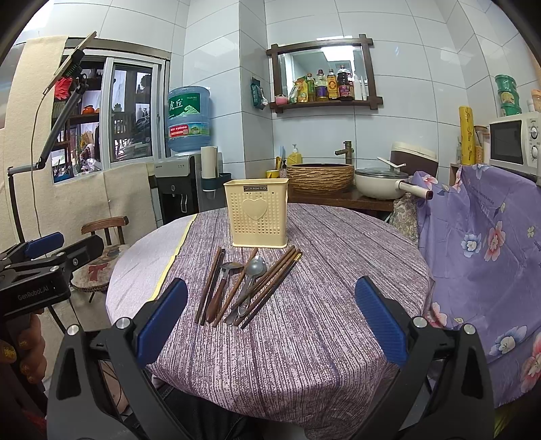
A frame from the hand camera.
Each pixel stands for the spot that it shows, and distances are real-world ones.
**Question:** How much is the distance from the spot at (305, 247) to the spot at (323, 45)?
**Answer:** 1407 mm

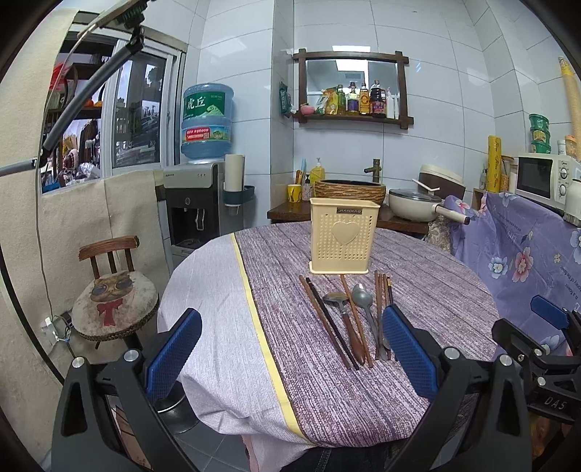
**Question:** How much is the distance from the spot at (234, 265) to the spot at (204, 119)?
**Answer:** 758 mm

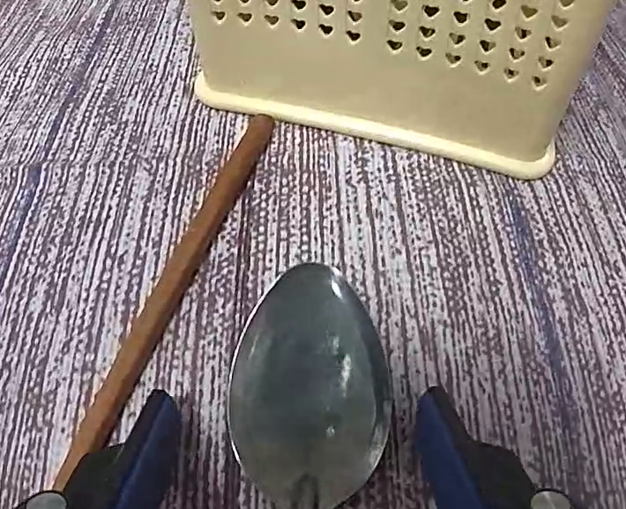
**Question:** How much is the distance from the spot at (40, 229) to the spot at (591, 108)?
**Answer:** 212 mm

